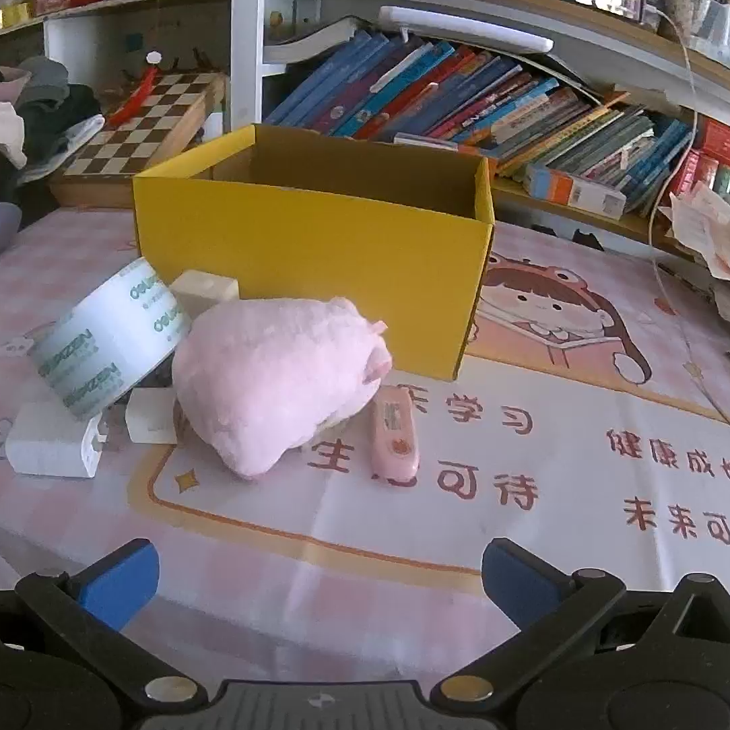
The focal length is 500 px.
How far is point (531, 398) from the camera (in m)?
0.339
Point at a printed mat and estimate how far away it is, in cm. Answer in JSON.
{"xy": [570, 460], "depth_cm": 29.5}
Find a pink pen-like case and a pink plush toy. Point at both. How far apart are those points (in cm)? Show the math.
Pink pen-like case: pixel (394, 439), depth ≈ 27.3 cm
Pink plush toy: pixel (274, 373), depth ≈ 22.3 cm
Gap across the image ≈ 6.9 cm
Depth gap = 27.3 − 22.3 = 5.0 cm
Distance = √(gap across the image² + depth gap²) = √(6.9² + 5.0²) = 8.5 cm
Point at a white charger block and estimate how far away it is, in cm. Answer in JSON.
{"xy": [55, 442], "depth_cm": 24.5}
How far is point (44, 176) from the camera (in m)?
0.551
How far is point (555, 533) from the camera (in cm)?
25.5
